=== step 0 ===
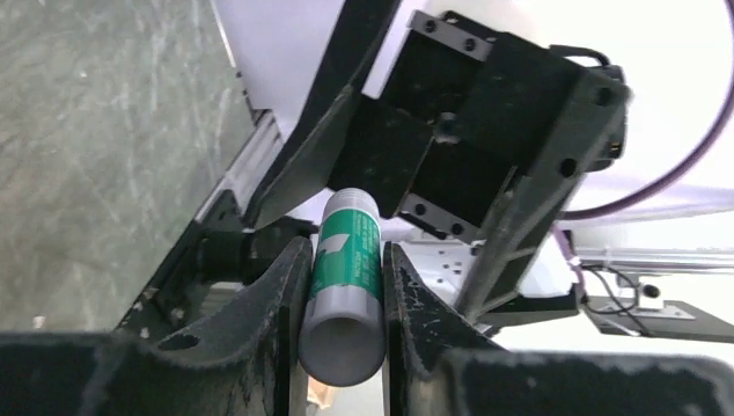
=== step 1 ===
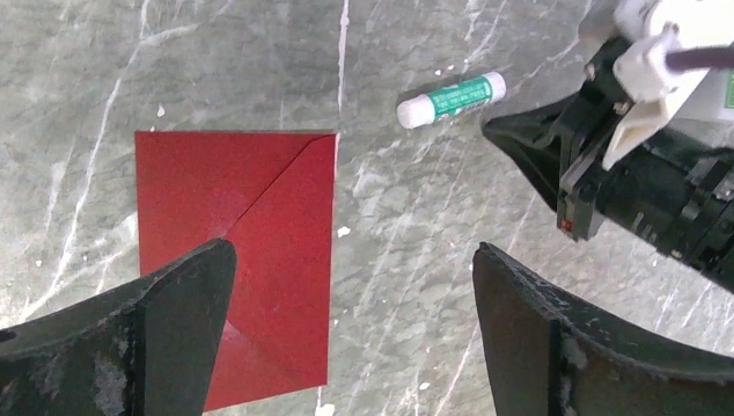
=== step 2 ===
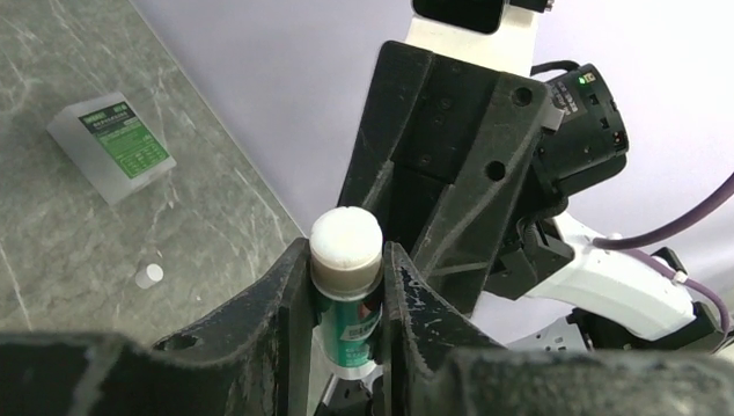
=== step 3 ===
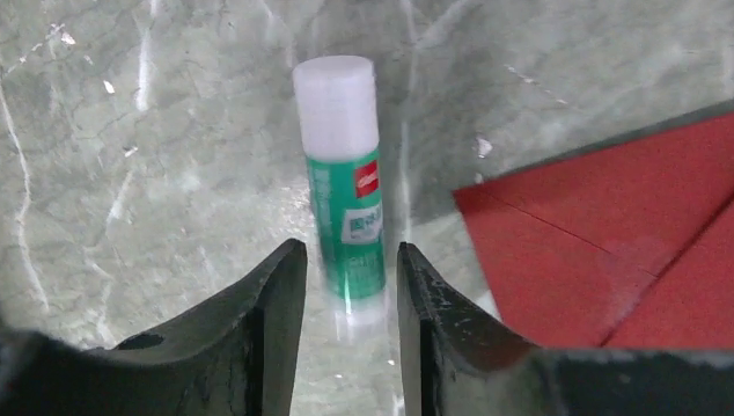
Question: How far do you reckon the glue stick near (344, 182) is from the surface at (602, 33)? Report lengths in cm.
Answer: 7.6cm

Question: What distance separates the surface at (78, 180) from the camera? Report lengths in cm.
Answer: 16.4cm

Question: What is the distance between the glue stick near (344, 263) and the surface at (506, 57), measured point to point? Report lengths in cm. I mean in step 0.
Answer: 13.6cm

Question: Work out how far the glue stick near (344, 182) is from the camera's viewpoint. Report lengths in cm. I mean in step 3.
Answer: 12.5cm

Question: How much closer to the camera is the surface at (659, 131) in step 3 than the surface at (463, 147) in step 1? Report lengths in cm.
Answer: 21.3cm

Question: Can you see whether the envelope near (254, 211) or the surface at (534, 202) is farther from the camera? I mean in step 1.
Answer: the surface at (534, 202)

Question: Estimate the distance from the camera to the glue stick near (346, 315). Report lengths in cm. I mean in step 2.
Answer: 13.2cm

